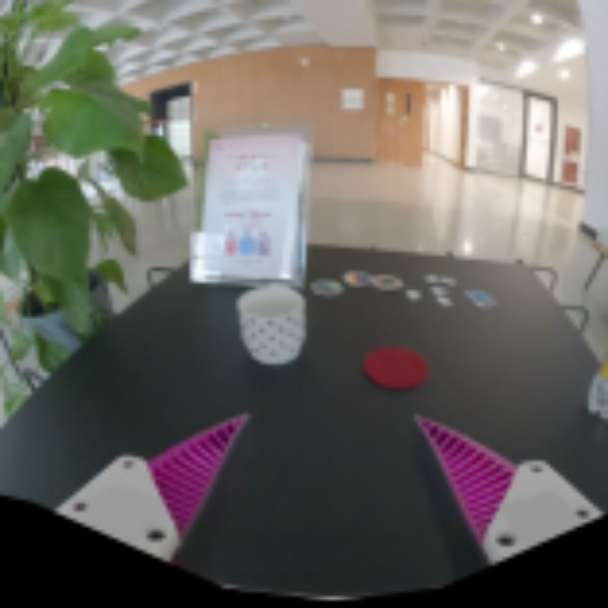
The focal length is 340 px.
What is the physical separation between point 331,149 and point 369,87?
66.97 inches

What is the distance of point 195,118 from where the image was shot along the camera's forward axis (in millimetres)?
7004

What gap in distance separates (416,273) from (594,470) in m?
0.560

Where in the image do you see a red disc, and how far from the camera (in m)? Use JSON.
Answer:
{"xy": [396, 362], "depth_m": 0.452}

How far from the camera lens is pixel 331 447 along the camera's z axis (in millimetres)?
332

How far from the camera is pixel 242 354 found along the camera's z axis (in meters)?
0.481

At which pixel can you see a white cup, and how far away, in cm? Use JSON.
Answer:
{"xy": [273, 327], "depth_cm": 42.4}

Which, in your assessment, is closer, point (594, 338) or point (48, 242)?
point (48, 242)

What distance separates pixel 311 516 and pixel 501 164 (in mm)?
7793

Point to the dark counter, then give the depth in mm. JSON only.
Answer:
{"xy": [133, 385], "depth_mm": 411}

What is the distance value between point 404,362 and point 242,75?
8.162 m

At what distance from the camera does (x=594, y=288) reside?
5.013 feet

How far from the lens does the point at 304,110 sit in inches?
261.66

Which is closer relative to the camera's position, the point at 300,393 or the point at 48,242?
the point at 300,393

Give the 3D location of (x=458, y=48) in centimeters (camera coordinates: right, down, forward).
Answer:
(314.1, -541.6, 502.4)

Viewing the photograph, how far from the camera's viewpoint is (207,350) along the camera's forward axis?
19.26 inches

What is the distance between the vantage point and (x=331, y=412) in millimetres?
379

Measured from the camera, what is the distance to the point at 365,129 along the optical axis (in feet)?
21.806

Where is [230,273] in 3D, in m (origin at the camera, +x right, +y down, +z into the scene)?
(-0.151, -0.063, 0.682)

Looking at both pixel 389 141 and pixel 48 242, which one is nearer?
pixel 48 242
